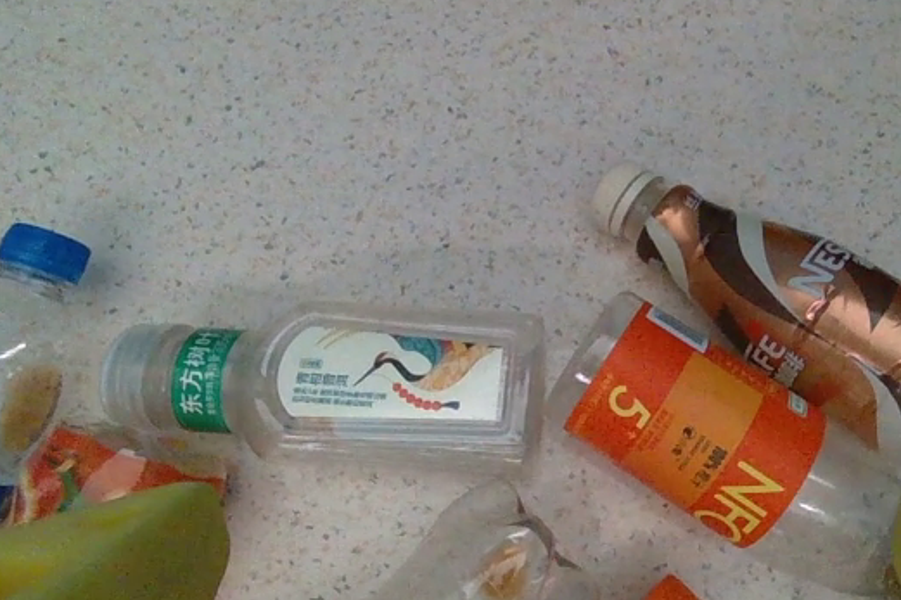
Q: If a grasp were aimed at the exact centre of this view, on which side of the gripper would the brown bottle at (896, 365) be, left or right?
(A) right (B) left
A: (A)
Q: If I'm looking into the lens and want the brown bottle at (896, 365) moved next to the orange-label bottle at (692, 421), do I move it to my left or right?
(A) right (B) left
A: (A)
